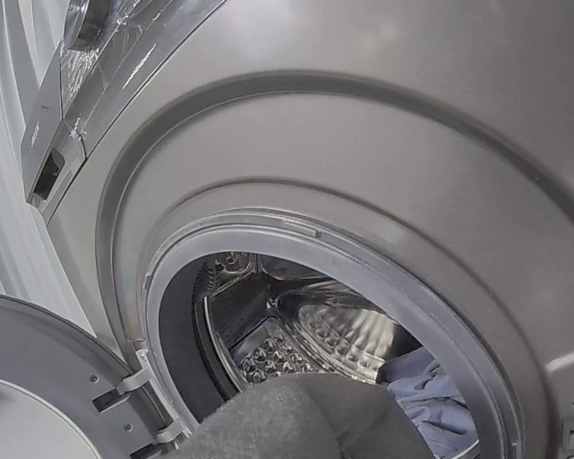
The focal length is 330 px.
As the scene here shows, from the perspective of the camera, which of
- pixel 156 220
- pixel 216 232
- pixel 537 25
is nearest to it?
pixel 537 25

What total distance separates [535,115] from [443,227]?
0.056 metres

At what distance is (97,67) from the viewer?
194 millimetres

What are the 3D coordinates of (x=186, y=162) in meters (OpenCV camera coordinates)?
(-0.063, -0.042, 0.198)

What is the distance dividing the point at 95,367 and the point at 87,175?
0.643 feet

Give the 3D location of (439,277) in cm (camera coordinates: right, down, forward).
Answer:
(6.6, 2.0, 13.3)

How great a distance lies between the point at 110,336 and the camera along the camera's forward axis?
34.7 centimetres

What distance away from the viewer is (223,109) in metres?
0.167

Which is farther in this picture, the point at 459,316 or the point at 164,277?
the point at 164,277

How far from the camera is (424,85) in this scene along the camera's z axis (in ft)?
0.357

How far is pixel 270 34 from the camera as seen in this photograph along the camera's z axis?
0.434 feet

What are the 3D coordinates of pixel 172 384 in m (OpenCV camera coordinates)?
(-0.119, 0.158, 0.303)

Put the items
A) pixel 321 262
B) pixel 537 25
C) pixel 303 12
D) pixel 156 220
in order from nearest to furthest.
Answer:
pixel 537 25 < pixel 303 12 < pixel 321 262 < pixel 156 220

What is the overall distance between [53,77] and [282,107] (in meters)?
0.253

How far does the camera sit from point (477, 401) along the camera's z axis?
0.424ft

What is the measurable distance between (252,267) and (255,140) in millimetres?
447

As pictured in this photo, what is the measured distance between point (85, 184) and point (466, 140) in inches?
11.30

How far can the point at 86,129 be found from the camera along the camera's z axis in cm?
23.2

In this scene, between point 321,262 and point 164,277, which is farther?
point 164,277

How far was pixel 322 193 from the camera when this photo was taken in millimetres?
156

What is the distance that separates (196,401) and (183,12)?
344 mm

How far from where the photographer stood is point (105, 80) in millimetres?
199

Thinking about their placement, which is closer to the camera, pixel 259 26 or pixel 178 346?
pixel 259 26
